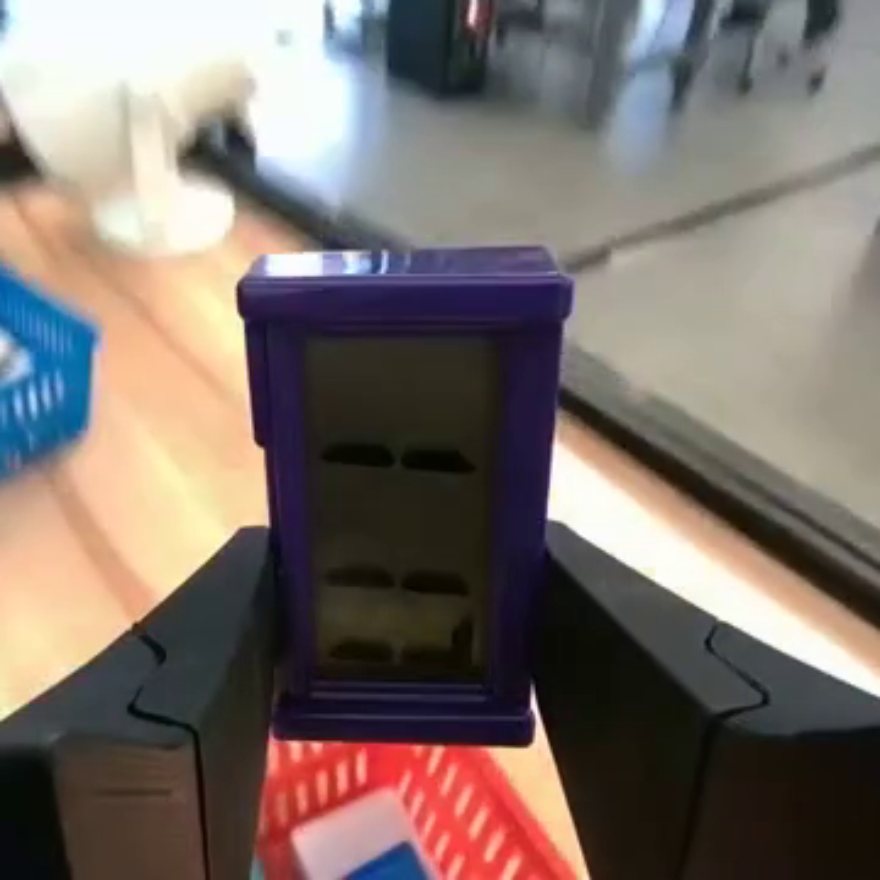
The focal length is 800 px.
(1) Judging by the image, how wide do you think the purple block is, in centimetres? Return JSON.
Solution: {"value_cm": 3.3}
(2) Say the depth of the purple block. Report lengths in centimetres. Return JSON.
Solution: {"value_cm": 9.5}
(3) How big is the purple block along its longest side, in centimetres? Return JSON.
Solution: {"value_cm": 6.2}
